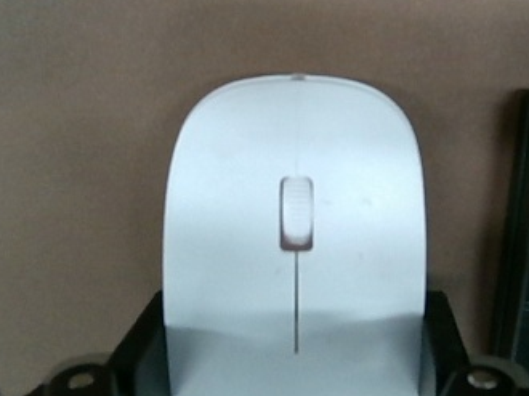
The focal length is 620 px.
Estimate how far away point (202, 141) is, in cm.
13.2
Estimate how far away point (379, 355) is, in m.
0.14
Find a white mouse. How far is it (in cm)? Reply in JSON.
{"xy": [295, 222], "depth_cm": 13.4}
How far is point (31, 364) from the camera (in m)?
0.15
